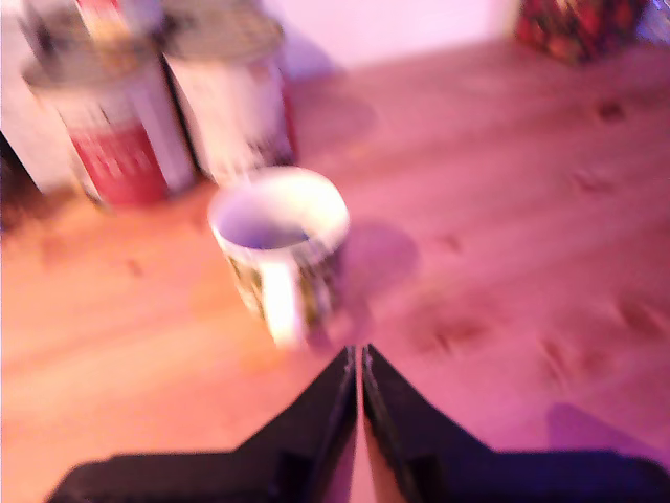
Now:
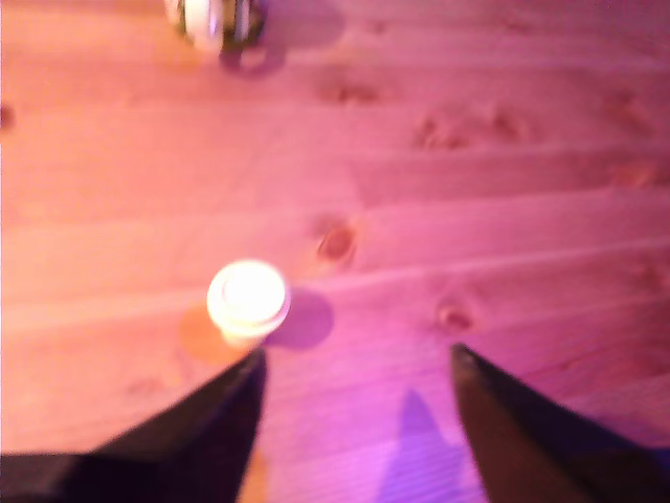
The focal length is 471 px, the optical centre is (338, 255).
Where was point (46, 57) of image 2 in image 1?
[138, 398]
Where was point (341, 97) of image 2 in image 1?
[441, 341]
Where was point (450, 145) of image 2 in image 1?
[585, 364]
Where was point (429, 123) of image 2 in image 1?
[551, 345]
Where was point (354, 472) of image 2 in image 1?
out of view
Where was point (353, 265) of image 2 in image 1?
out of view
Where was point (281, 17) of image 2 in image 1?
[352, 266]
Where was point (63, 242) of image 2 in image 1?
out of view
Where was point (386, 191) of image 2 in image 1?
hidden
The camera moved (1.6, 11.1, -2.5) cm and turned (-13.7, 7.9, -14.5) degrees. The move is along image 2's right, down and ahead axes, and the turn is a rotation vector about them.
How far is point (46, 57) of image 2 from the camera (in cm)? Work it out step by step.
In image 1: (138, 398)
Lens distortion: small
Without the rotation = (138, 398) rotated by (13.7, -7.9, 14.5) degrees = (47, 224)
Disparity in y = 224 - 57 = 167 px
Pixels from centre = 224 - 255 = -31 px
Depth = (focal length * move down - pixels from centre * move ahead) / disparity = (471 * 11.1 - (-31) * (-2.5)) / 167 = (5228.1 - 77.5) / 167 = 5150.6 / 167 = 30.8 cm
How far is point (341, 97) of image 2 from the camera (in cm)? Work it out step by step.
In image 1: (441, 341)
Lens distortion: small
Without the rotation = (441, 341) rotated by (13.7, -7.9, 14.5) degrees = (364, 242)
Disparity in y = 242 - 97 = 145 px
Pixels from centre = 242 - 255 = -13 px
Depth = (focal length * move down - pixels from centre * move ahead) / disparity = (471 * 11.1 - (-13) * (-2.5)) / 145 = (5228.1 - 32.5) / 145 = 5195.6 / 145 = 35.8 cm
